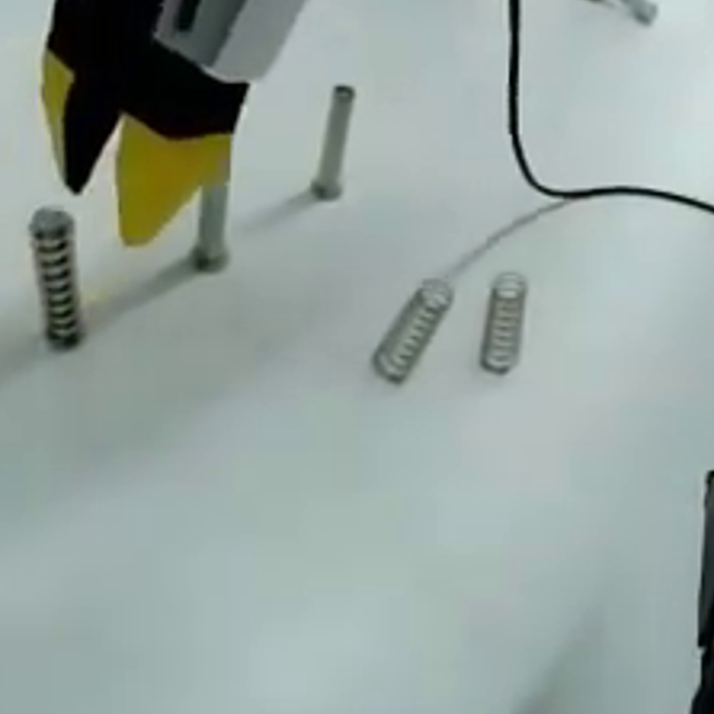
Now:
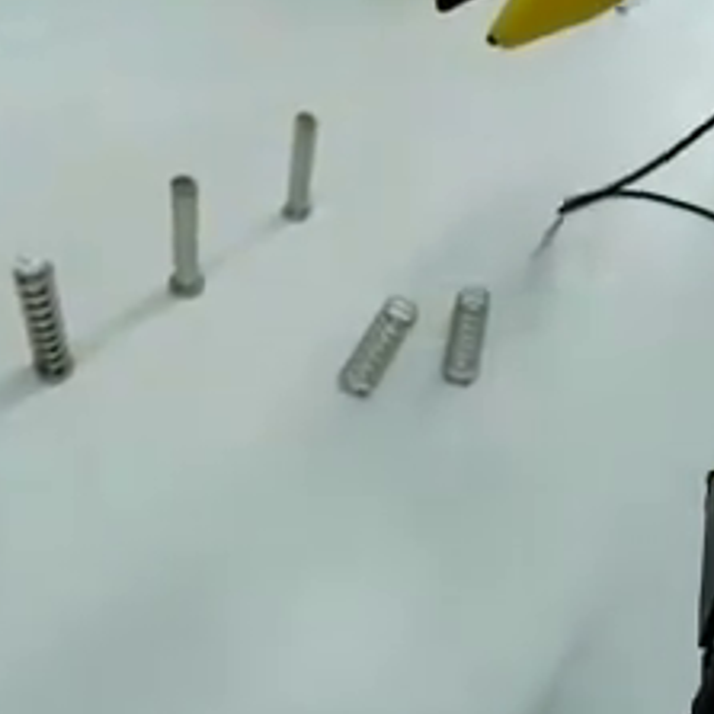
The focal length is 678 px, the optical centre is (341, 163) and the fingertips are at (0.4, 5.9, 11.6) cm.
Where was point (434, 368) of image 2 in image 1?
[470, 355]
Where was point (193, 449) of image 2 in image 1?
[213, 430]
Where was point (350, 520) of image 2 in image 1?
[379, 511]
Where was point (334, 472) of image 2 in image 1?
[355, 457]
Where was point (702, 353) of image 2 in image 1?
out of view
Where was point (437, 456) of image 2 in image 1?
[463, 444]
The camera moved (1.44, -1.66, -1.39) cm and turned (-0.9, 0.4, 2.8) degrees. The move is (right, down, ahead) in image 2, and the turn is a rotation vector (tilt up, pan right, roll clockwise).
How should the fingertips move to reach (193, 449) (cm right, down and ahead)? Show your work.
In image 1: (213, 430)
Lens distortion: too large to triangulate
Depth by eye ≈ 23.2 cm
Right of the camera ≈ -5.5 cm
Down from the camera ≈ 10.7 cm
From the fingertips = (right, down, depth) − fingertips = (-5.5, 10.7, 23.2) − (0.4, 5.9, 11.6) = (-5.9, 4.8, 11.6) cm
If I closed now, would that point be between the fingertips? no
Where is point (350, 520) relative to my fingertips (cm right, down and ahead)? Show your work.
In image 1: (379, 511)
Lens distortion: too large to triangulate
Depth by eye ≈ 21.5 cm
Right of the camera ≈ 0.3 cm
Down from the camera ≈ 12.6 cm
From the fingertips = (right, down, depth) − fingertips = (0.3, 12.6, 21.5) − (0.4, 5.9, 11.6) = (-0.1, 6.7, 9.9) cm
If I closed now, would that point be between the fingertips? no
